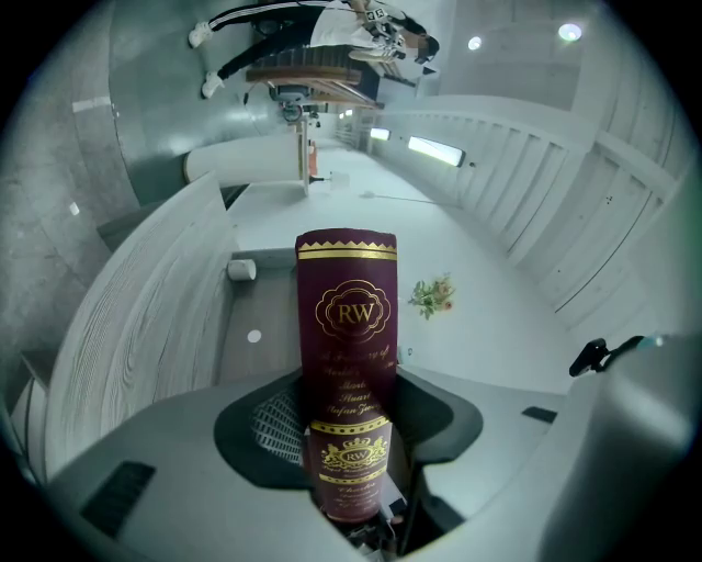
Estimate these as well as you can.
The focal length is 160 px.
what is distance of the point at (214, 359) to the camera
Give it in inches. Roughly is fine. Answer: 16 in
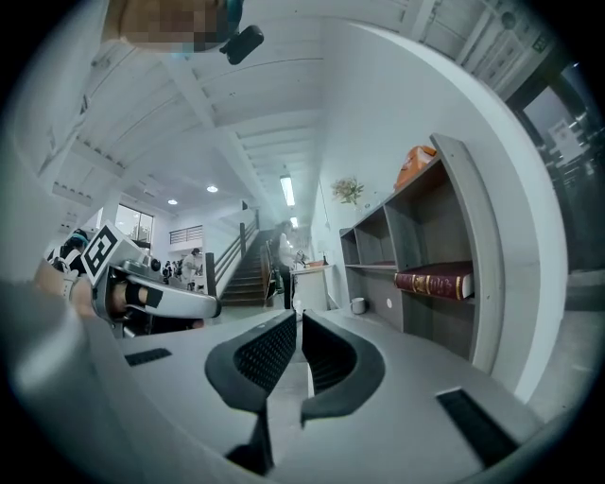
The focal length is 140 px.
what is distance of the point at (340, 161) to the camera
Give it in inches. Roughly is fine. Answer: 44 in
